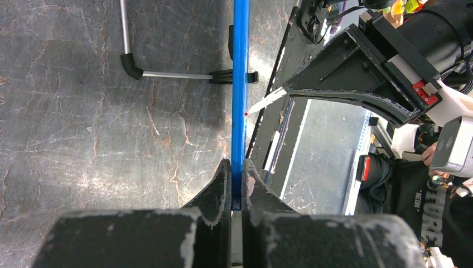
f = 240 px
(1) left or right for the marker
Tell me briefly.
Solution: Confirmed: right.
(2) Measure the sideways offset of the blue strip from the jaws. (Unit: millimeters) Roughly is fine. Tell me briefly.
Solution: Close to 3 millimetres right.
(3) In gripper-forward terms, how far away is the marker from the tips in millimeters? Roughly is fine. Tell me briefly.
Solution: About 123 millimetres along the axis.
